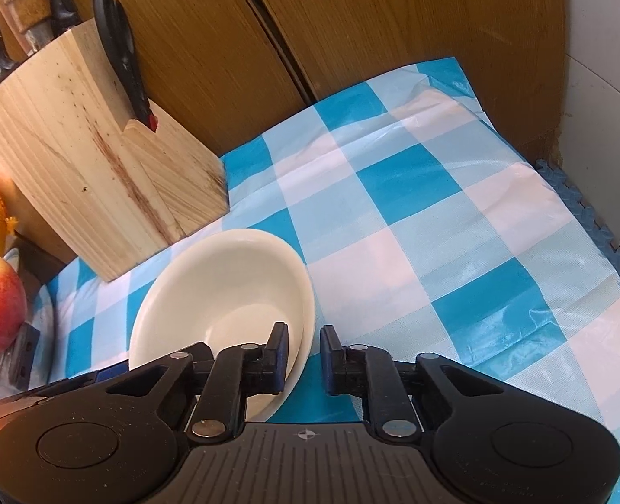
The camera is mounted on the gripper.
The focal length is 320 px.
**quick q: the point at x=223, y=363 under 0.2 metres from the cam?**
yes

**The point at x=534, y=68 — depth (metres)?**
0.293 metres

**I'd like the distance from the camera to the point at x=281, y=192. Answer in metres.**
0.252 metres

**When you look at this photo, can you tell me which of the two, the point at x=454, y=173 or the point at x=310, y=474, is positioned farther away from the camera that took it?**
the point at x=454, y=173

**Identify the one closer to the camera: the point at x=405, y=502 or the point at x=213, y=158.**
the point at x=405, y=502

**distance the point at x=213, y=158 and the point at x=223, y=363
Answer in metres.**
0.249 metres

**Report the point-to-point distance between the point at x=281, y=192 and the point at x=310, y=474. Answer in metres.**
0.225 metres

